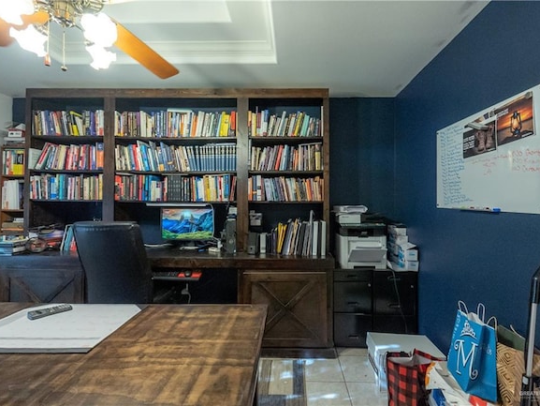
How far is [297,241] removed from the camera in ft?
8.52

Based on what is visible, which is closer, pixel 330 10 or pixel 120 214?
pixel 330 10

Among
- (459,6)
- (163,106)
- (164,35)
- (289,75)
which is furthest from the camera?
(163,106)

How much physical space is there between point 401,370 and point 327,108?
6.93 ft

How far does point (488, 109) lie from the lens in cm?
152

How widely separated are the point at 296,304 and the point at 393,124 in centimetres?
212

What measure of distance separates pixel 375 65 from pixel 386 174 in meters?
1.16

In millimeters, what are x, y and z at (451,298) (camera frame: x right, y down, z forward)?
(1229, 645, 1908)

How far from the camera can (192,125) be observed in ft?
8.96

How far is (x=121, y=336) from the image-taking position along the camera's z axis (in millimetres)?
1024

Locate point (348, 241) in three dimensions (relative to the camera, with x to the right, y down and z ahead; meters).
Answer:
(0.71, 0.34, 2.54)

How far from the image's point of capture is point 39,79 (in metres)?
2.66

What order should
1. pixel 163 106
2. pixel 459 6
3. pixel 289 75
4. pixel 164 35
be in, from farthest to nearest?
pixel 163 106 > pixel 289 75 > pixel 164 35 > pixel 459 6

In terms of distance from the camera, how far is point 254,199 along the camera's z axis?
2721mm

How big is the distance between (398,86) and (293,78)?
1.05 metres

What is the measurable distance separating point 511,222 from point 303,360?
1.77 m

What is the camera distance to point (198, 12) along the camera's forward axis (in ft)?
6.36

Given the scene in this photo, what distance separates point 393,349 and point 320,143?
180 centimetres

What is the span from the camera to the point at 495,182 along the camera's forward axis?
1.47 meters

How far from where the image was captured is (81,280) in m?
2.47

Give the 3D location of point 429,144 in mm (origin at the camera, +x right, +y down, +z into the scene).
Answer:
(1252, -457, 2221)

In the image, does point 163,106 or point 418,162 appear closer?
point 418,162
